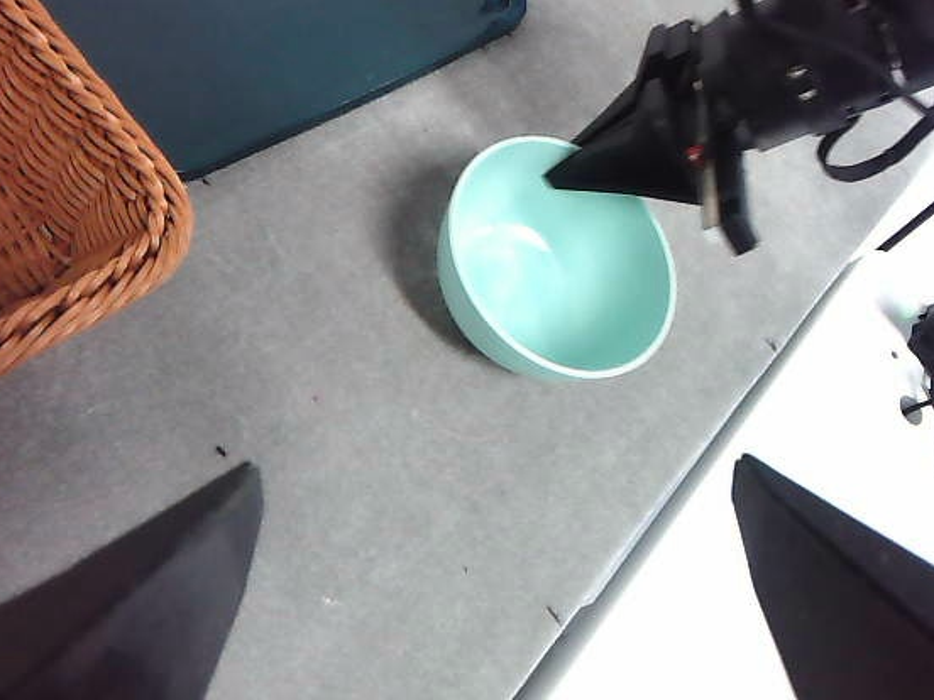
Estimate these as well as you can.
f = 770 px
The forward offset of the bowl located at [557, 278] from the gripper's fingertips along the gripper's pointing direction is 27.6 cm.
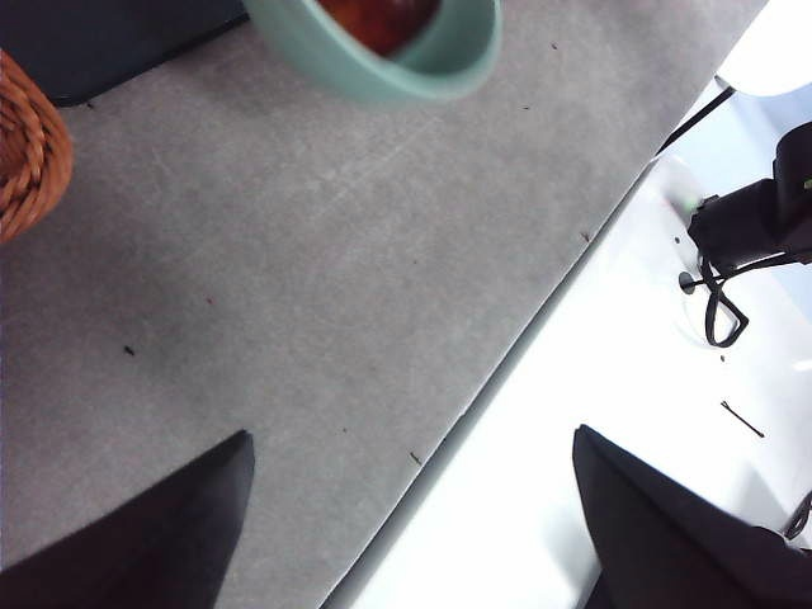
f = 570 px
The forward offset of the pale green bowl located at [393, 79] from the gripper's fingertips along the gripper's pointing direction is 14.8 cm.
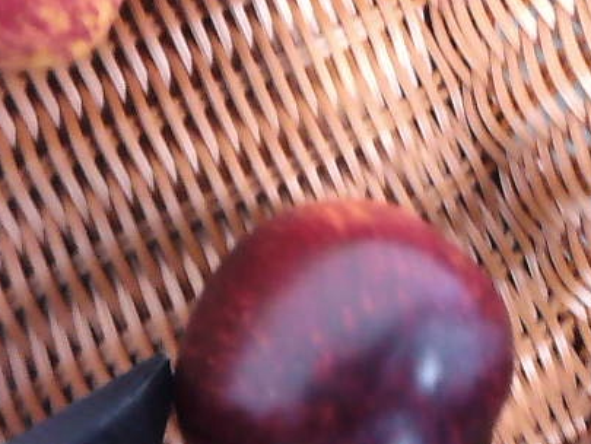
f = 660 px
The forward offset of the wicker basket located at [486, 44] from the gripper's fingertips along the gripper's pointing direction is 5.5 cm.
